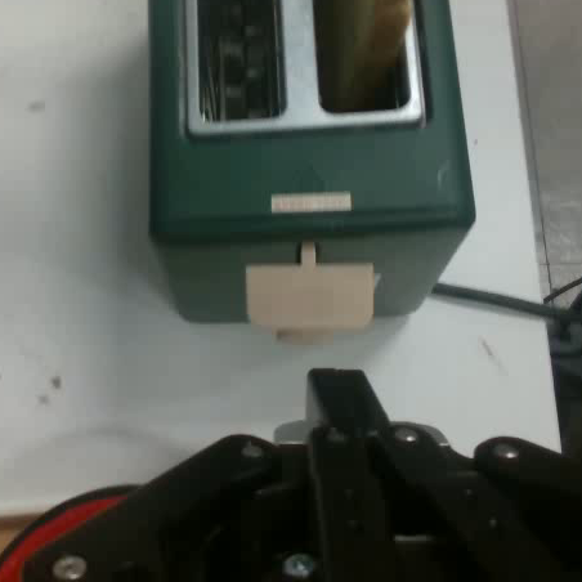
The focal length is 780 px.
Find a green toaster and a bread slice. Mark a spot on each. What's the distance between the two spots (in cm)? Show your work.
Green toaster: at (314, 209), depth ≈ 29.5 cm
Bread slice: at (371, 27), depth ≈ 29.8 cm
Difference across the image ≈ 7.2 cm
Depth difference = 29.8 - 29.5 = 0.3 cm
Distance = √(difference across the image² + depth difference²) = √(7.2² + 0.3²) = 7.2 cm
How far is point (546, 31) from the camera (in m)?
1.210
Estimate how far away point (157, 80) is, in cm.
32.0
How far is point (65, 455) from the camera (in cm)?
43.8
